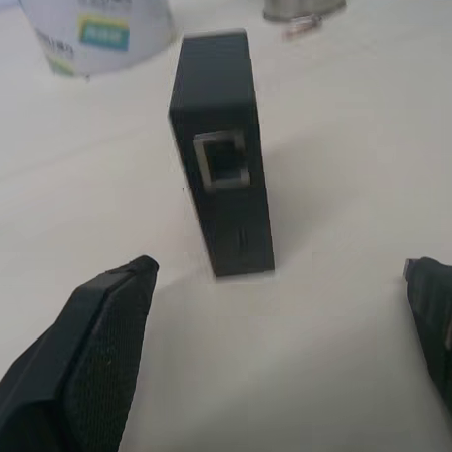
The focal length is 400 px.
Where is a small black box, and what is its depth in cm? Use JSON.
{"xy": [213, 105], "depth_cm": 8.6}
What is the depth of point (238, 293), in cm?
11.4
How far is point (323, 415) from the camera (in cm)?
8.7
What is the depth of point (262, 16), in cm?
29.5
